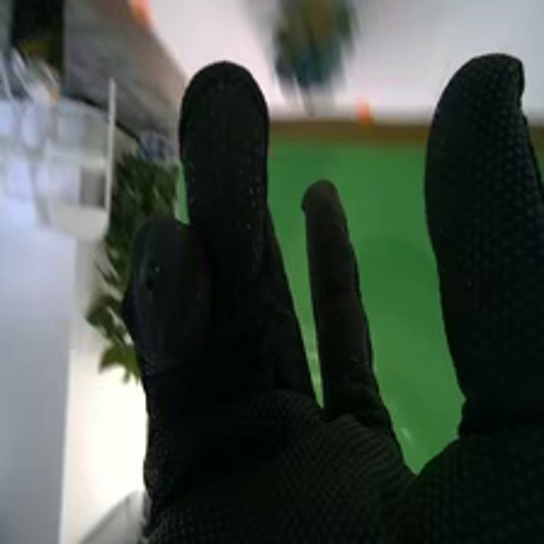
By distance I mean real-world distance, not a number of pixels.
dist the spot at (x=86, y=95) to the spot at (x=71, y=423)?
About 1551 mm.
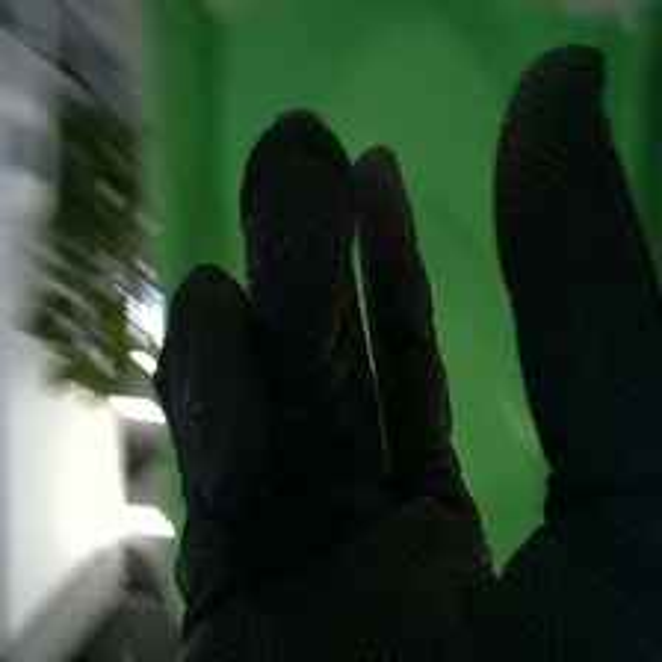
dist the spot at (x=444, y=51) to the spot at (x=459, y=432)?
About 752 mm.
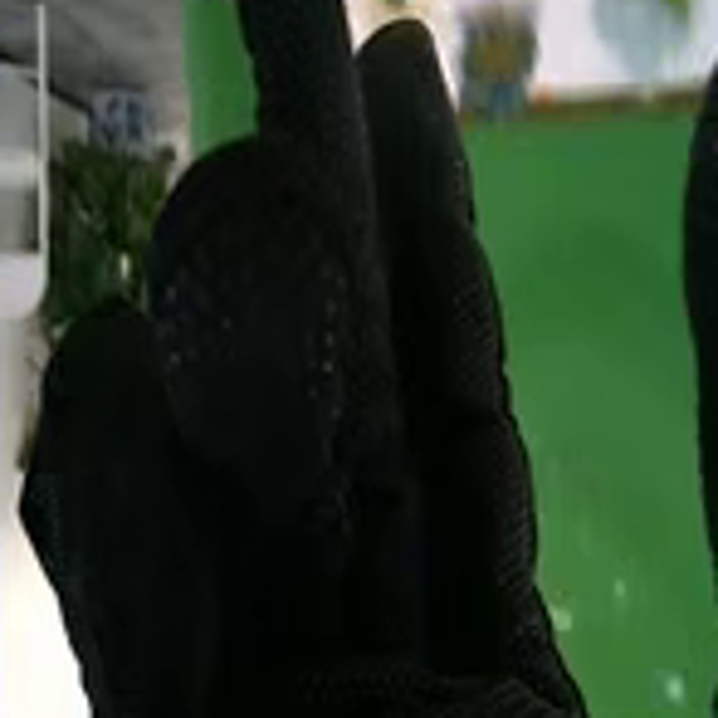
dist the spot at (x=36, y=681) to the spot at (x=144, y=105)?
About 1726 mm.
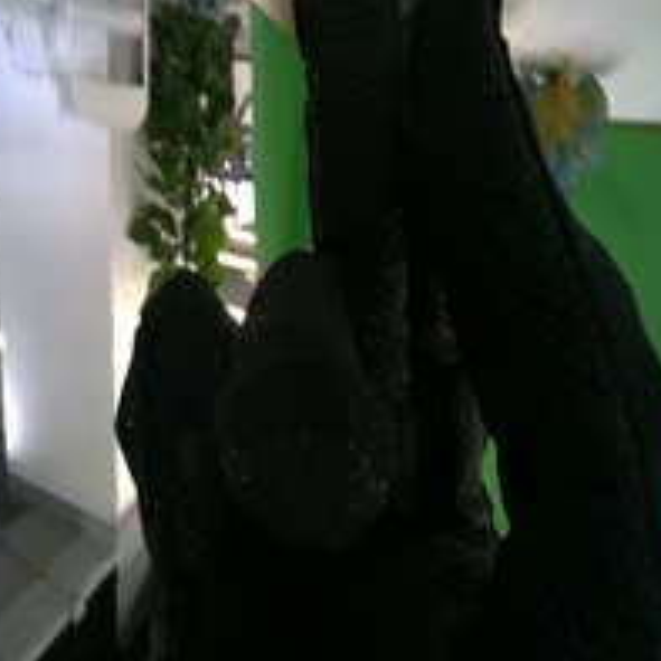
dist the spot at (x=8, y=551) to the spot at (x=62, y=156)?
About 1531 mm.
